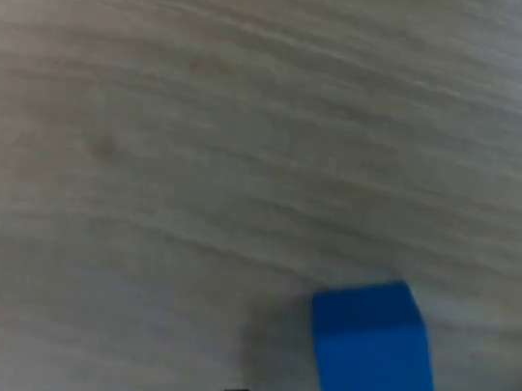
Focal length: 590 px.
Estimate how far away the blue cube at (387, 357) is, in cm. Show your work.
Real size: about 2.5 cm
Endpoints: (318, 366), (428, 352)
Apparent size = sqrt((428 - 318)^2 + (366 - 352)^2) = 111 px
Distance = focal length * real size / apparent size = 590 * 2.5 / 111 = 13.3 cm
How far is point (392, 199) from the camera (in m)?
0.15
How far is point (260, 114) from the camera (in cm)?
14.6
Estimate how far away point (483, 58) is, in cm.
14.3
